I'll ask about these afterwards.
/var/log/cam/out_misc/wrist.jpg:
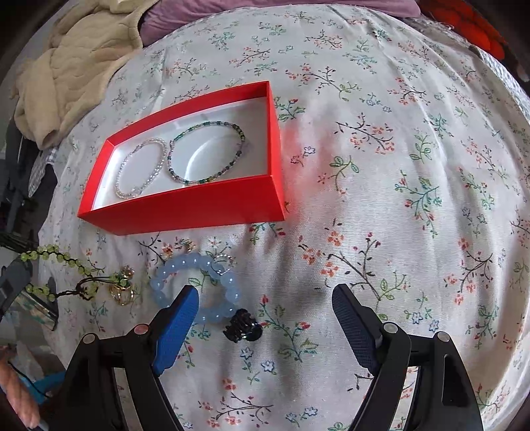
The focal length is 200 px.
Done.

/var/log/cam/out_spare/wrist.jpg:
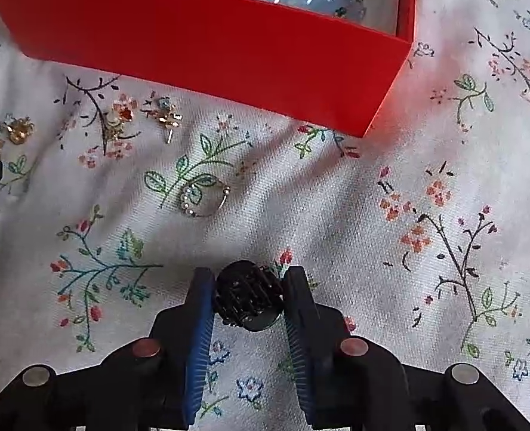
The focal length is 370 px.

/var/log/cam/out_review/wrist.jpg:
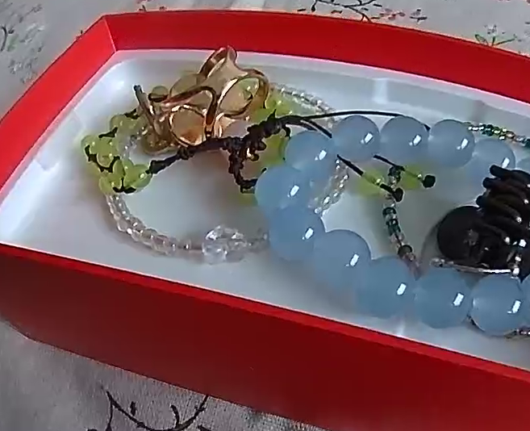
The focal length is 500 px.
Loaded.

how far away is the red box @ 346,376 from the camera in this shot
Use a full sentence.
By my estimate, the red box @ 346,376 is 83mm from the camera.
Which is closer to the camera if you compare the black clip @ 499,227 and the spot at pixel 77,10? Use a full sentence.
Of the black clip @ 499,227 and the spot at pixel 77,10, the one in front from the camera's view is the black clip @ 499,227.
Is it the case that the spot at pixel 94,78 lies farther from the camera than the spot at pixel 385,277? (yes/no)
Yes.
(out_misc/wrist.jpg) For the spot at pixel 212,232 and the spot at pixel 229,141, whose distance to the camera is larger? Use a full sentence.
Comparing the spot at pixel 229,141 and the spot at pixel 212,232, the more distant object is the spot at pixel 212,232.
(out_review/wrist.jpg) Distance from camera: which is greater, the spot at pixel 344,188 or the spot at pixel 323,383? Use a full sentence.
When the spot at pixel 344,188 and the spot at pixel 323,383 are compared by camera distance, the farther is the spot at pixel 344,188.
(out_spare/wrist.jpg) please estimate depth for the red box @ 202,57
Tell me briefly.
The depth of the red box @ 202,57 is 125mm.
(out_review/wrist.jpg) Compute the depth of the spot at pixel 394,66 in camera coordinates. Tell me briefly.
The camera depth at the spot at pixel 394,66 is 135mm.
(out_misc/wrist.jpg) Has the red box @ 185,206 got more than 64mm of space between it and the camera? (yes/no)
Yes.
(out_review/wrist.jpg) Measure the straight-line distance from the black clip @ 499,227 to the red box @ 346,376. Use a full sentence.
The estimated distance from the red box @ 346,376 to the black clip @ 499,227 is 44mm.
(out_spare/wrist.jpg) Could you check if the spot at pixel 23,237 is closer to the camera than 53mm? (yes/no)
No.
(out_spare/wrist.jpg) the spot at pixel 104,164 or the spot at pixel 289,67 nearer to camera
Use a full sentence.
The nearer to the camera, of the spot at pixel 104,164 and the spot at pixel 289,67, is the spot at pixel 289,67.
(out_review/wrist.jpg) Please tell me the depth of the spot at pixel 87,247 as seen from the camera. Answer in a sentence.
The distance between the camera and the spot at pixel 87,247 comes out to 118mm.
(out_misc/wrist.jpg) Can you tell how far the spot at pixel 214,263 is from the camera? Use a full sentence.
The distance between the lens and the spot at pixel 214,263 is 151mm.
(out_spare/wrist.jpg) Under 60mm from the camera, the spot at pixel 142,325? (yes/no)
No.
